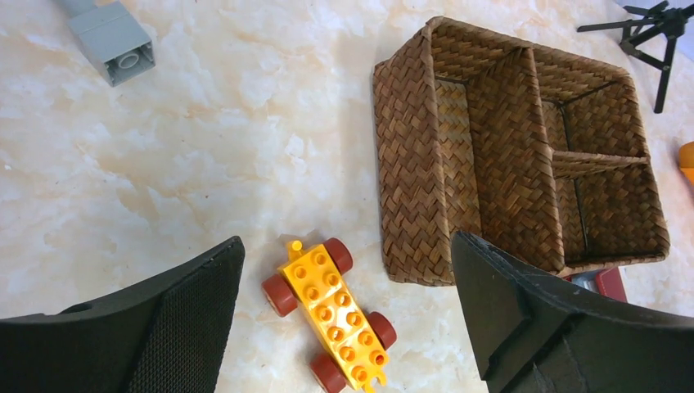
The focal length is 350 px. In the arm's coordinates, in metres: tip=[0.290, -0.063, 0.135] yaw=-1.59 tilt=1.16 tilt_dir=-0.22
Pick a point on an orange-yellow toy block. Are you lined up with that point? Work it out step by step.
Orange-yellow toy block: at (358, 336)
Going straight down, the gripper lands at: (290, 257)
Gap right in the picture ≈ 0.048 m
Gap up in the picture ≈ -0.051 m
Picture right, in the arm's axes = (cos(yaw), sin(yaw)) = (cos(-1.59), sin(-1.59)) = (-0.019, -1.000)
Picture up, in the arm's axes = (-sin(yaw), cos(yaw)) = (1.000, -0.019)
Move = gap right × picture right + gap up × picture up = 0.048 × (-0.019, -1.000) + (-0.051) × (1.000, -0.019) = (-0.052, -0.047) m
New position = tip + move = (0.290, -0.063) + (-0.052, -0.047) = (0.238, -0.110) m
Distance to move = √((-0.052)² + (-0.047)²) = 0.070 m
Lined up (within 0.02 m)? 0.070 ≥ 0.02, so no
